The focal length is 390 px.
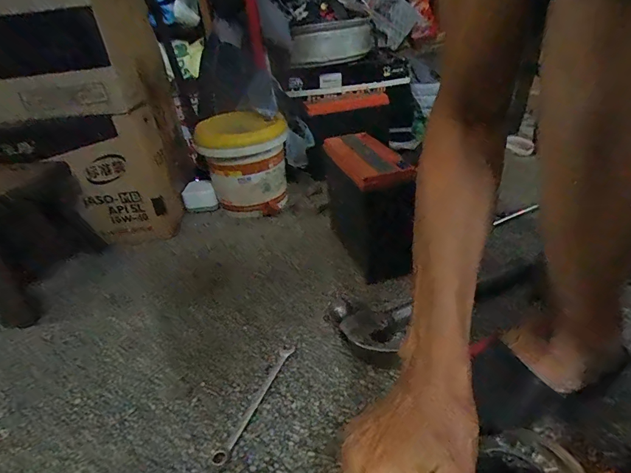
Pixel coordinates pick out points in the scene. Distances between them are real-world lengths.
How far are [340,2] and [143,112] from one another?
0.549m

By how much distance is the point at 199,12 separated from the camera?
33.01 inches

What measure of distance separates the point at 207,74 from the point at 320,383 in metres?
0.723

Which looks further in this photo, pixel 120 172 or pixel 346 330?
pixel 120 172

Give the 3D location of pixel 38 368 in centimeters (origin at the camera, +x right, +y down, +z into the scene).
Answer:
(-35.6, 17.0, 49.5)

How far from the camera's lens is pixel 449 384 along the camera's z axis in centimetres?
24.6

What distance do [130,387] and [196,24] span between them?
2.476 ft

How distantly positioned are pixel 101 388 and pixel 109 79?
17.63 inches

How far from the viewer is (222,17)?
850 millimetres

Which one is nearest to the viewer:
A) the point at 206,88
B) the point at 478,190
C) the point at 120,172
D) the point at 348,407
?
the point at 478,190

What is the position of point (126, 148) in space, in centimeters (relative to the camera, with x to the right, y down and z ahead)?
(-35.1, -16.4, 71.5)

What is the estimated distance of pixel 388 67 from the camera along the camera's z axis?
93.0 cm

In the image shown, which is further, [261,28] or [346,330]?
[261,28]

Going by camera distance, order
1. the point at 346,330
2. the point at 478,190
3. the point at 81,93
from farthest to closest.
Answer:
1. the point at 81,93
2. the point at 346,330
3. the point at 478,190

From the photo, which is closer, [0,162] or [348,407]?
[348,407]

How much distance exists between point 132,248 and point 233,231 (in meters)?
0.192

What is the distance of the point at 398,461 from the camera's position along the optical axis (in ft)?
0.722

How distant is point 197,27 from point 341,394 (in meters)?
0.820

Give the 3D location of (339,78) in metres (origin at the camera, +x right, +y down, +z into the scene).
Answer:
(0.059, -0.383, 0.937)

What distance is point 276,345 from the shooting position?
0.487 meters

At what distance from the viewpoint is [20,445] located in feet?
1.342

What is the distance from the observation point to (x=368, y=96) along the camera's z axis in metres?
0.920

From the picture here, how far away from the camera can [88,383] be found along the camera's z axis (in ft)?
1.511
